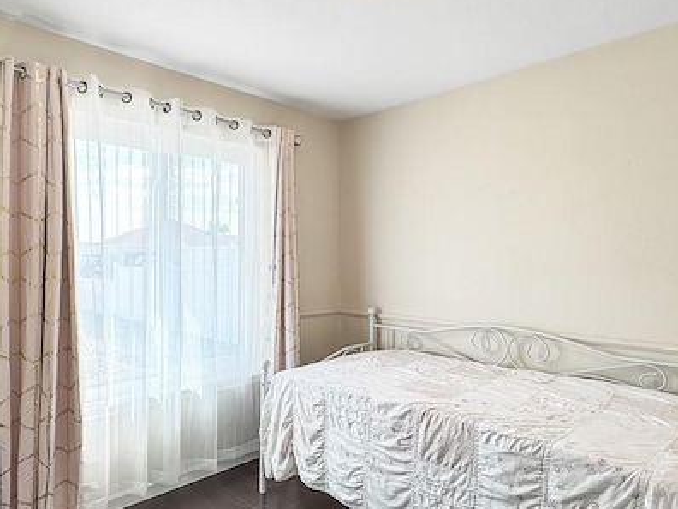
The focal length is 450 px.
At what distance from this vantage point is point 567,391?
2.20m

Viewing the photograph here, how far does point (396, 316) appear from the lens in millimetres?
3364

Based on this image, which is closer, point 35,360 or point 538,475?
point 538,475

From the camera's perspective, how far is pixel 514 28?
227cm

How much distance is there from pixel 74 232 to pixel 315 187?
6.07ft

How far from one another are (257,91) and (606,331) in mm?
2589

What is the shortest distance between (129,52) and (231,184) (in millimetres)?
926

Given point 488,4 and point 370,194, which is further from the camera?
point 370,194

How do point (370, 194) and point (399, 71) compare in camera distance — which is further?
point (370, 194)

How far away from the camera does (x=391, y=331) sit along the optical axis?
3.40 meters

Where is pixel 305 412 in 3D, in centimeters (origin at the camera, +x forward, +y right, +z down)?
(241, -18, 85)

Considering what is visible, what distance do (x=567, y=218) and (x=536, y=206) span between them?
7.3 inches

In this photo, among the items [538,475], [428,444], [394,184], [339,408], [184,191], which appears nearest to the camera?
[538,475]

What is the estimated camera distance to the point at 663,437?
1673mm

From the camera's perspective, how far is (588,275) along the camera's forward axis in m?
2.48

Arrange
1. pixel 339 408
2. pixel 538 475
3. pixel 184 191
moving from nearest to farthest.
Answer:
pixel 538 475 < pixel 339 408 < pixel 184 191

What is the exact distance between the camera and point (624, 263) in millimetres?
2363

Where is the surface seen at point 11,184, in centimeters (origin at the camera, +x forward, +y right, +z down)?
(203, -150, -32)

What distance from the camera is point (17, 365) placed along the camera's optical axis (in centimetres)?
202

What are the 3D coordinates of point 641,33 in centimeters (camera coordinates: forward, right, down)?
(231, 150, -110)

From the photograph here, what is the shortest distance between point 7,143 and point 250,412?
2112 millimetres

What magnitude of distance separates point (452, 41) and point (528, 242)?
3.95ft

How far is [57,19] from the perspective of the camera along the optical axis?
2.15 metres
